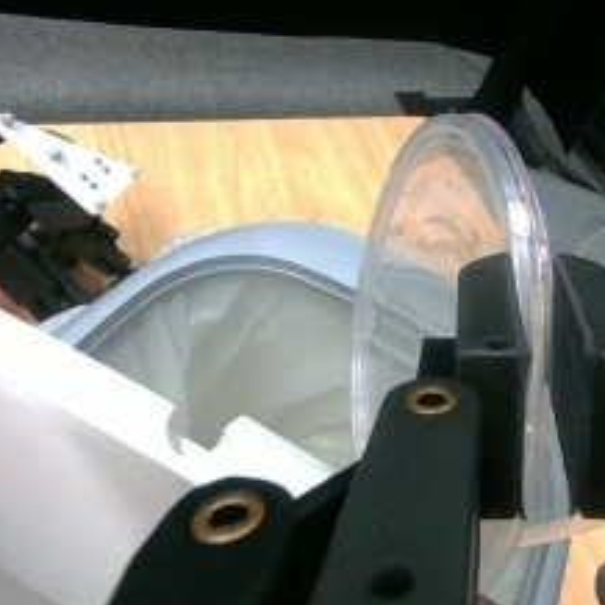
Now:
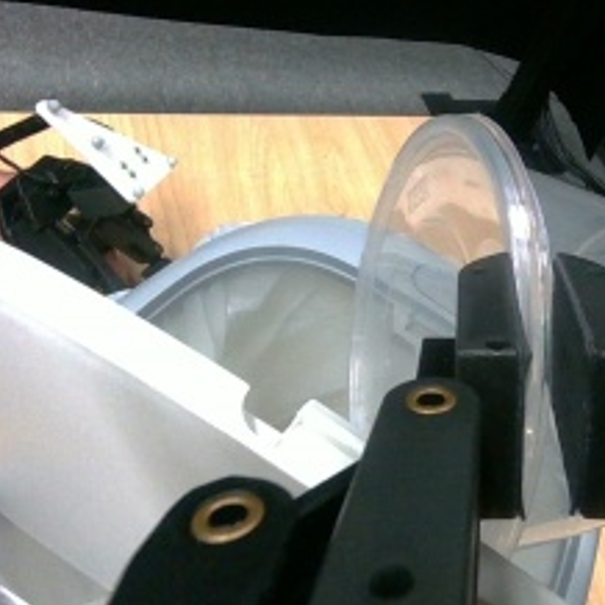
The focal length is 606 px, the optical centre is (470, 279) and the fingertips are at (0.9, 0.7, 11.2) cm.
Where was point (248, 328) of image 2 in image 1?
[213, 338]
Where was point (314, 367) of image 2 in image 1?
[286, 375]
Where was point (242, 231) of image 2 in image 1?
[203, 241]
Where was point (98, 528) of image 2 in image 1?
[59, 551]
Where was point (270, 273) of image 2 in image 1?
[233, 282]
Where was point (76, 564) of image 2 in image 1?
[36, 588]
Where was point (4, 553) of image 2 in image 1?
out of view
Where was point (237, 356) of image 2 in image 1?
[203, 367]
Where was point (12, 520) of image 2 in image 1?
out of view
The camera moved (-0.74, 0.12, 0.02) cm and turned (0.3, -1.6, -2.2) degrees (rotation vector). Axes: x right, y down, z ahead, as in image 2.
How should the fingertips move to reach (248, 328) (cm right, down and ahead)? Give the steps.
In image 1: (213, 338)
Lens distortion: small
Without the rotation = (213, 338) rotated by (-0.3, 1.6, 2.2) degrees = (231, 331)
Parallax in x = 231 - 248 = -17 px
Pixels from centre = 231 - 470 = -239 px
Depth = (focal length × move right - pixels from centre × move ahead) / parallax = (606 × (-0.74) - (-239) × 0.02) / (-17) = (-448.44 - (-4.78)) / (-17) = -443.66 / (-17) = 26.1 cm
Right of the camera = (x - centre x) × depth / focal length = (248 - 470) × 26.1 / 606 = -9.6 cm
Down from the camera = (y - centre y) × depth / focal length = (328 - 279) × 26.1 / 606 = 2.1 cm
From the fingertips = (right, down, depth) - fingertips = (-9.6, 2.1, 26.1) - (0.9, 0.7, 11.2) = (-10.5, 1.4, 14.9) cm
Between the fingers? no
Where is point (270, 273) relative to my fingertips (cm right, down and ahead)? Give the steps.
In image 1: (233, 282)
Lens distortion: small
Without the rotation = (233, 282) rotated by (-0.3, 1.6, 2.2) degrees = (252, 276)
Parallax in x = 252 - 270 = -18 px
Pixels from centre = 252 - 470 = -218 px
Depth = (focal length × move right - pixels from centre × move ahead) / parallax = (606 × (-0.74) - (-218) × 0.02) / (-18) = (-448.44 - (-4.36)) / (-18) = -444.08 / (-18) = 24.7 cm
Right of the camera = (x - centre x) × depth / focal length = (270 - 470) × 24.7 / 606 = -8.2 cm
Down from the camera = (y - centre y) × depth / focal length = (273 - 279) × 24.7 / 606 = -0.2 cm
From the fingertips = (right, down, depth) - fingertips = (-8.2, -0.2, 24.7) - (0.9, 0.7, 11.2) = (-9.1, -0.9, 13.5) cm
Between the fingers? no
